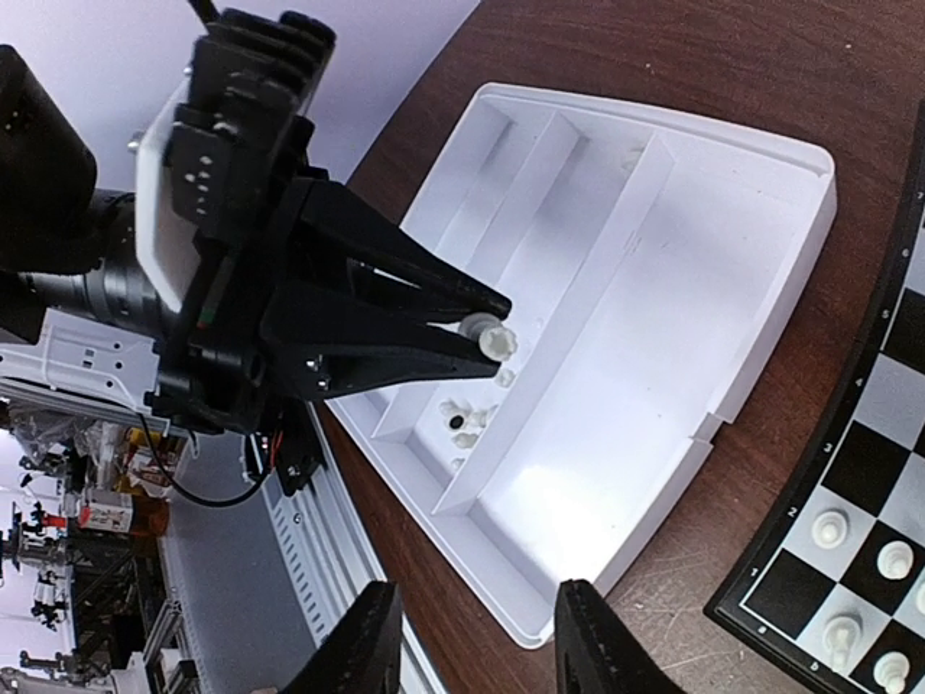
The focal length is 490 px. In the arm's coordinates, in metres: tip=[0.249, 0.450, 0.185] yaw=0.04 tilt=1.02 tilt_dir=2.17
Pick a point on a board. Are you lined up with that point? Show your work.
Board: pixel (788, 586)
Spot straight below the gripper: (700, 549)
Gap right in the picture ≈ 0.045 m
Gap up in the picture ≈ -0.022 m
Picture right, in the arm's axes = (cos(yaw), sin(yaw)) = (cos(0.04), sin(0.04)) = (0.999, 0.040)
Picture up, in the arm's axes = (-sin(yaw), cos(yaw)) = (-0.040, 0.999)
Move = gap right × picture right + gap up × picture up = 0.045 × (0.999, 0.040) + (-0.022) × (-0.040, 0.999) = (0.046, -0.020) m
Target = tip + move = (0.249, 0.450) + (0.046, -0.020) = (0.295, 0.430) m
Length of the move = √(0.046² + (-0.020)²) = 0.050 m
Lined up (within 0.02 m)? 0.050 ≥ 0.02, so no
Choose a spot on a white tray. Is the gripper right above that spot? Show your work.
White tray: pixel (651, 237)
Spot straight below the gripper: (700, 549)
Gap right in the picture ≈ 0.001 m
Gap up in the picture ≈ 0.171 m
Picture right, in the arm's axes = (cos(yaw), sin(yaw)) = (cos(0.04), sin(0.04)) = (0.999, 0.040)
Picture up, in the arm's axes = (-sin(yaw), cos(yaw)) = (-0.040, 0.999)
Move = gap right × picture right + gap up × picture up = 0.001 × (0.999, 0.040) + 0.171 × (-0.040, 0.999) = (-0.006, 0.171) m
Target = tip + move = (0.249, 0.450) + (-0.006, 0.171) = (0.243, 0.621) m
Length of the move = √((-0.006)² + 0.171²) = 0.171 m
Lined up (within 0.02 m)? 0.171 ≥ 0.02, so no
